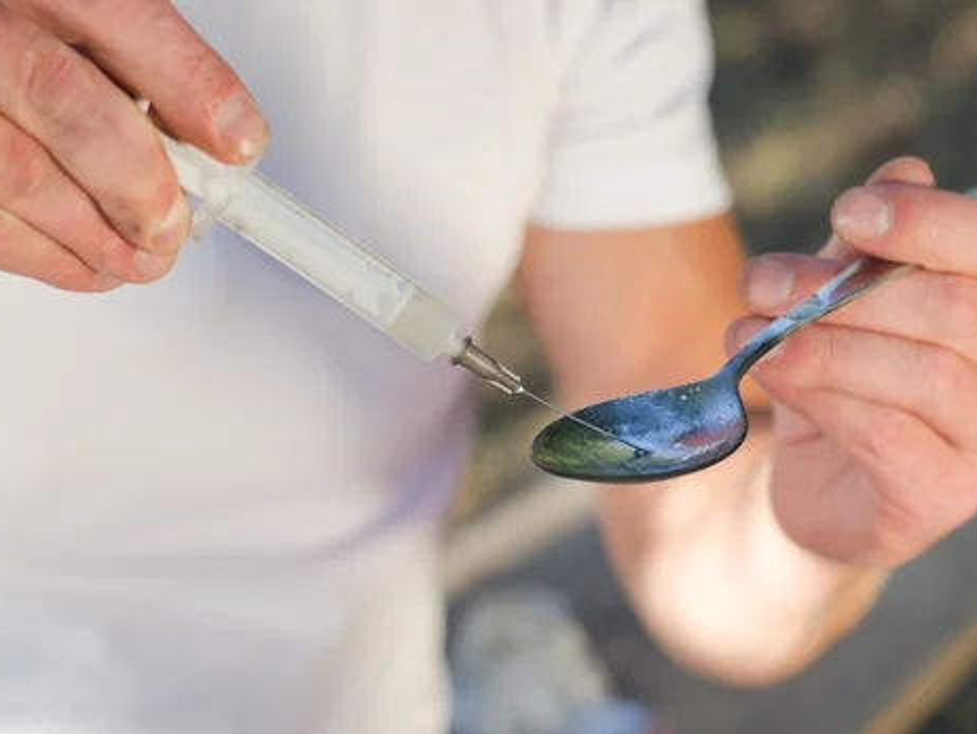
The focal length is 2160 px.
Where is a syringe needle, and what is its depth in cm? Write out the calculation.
Pixel: (517, 386)
Edges: (459, 354), (646, 449)
Size in pixels = √((646 - 459)² + (449 - 354)²) = 210 px
Real size ≈ 5.0 cm
Distance from the camera = focal length · real size / size in pixels = 2160 · 5.0 / 210 = 51.4 cm
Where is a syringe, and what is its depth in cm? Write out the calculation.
Pixel: (330, 261)
Edges: (161, 138), (525, 392)
Size in pixels = √((525 - 161)² + (392 - 138)²) = 444 px
Real size ≈ 10.4 cm
Distance from the camera = focal length · real size / size in pixels = 2160 · 10.4 / 444 = 50.6 cm
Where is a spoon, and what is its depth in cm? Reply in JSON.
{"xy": [698, 405], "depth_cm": 53.0}
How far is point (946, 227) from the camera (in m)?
0.520
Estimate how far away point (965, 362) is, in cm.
54.6
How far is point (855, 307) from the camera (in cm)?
53.7
